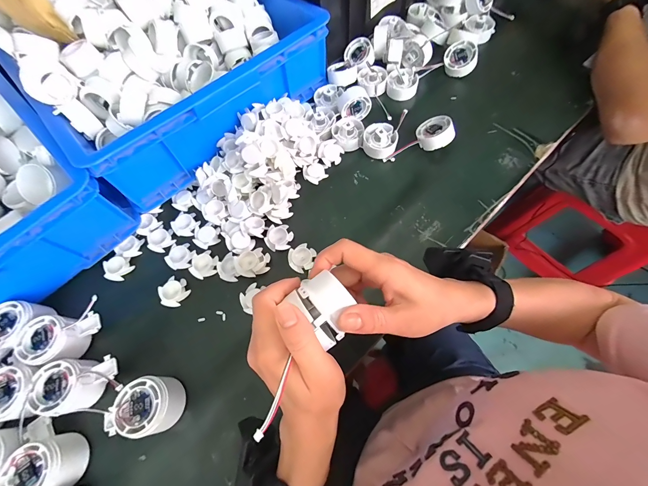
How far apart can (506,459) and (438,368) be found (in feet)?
1.054

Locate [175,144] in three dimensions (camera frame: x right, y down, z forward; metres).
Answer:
(-0.263, -0.175, 0.510)

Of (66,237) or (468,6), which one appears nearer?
(66,237)

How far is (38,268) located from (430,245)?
0.531m

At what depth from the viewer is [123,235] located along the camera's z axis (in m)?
0.441

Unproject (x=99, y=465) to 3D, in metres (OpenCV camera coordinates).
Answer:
(-0.260, 0.258, 0.334)

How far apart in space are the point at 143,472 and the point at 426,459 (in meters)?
0.315

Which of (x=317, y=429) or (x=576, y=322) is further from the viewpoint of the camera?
(x=576, y=322)

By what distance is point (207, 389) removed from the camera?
36.3cm

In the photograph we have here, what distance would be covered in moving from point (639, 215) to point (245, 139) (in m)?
0.866

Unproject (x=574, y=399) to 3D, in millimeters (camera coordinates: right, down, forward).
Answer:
(177, 111, 204)

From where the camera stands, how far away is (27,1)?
0.404 metres

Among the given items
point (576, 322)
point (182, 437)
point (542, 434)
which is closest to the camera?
point (542, 434)

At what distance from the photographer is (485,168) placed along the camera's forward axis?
46.7 centimetres

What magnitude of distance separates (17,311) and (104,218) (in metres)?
0.154

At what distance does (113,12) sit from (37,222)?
338 millimetres

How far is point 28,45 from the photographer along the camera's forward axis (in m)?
0.396

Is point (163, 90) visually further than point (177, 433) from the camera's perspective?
Yes

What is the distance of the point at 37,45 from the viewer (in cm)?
40.1

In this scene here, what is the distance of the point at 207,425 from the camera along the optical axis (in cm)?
34.7

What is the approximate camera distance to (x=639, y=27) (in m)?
0.445

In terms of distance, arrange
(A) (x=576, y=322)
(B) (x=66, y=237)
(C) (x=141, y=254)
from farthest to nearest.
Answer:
(C) (x=141, y=254)
(B) (x=66, y=237)
(A) (x=576, y=322)

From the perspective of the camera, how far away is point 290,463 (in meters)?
0.228
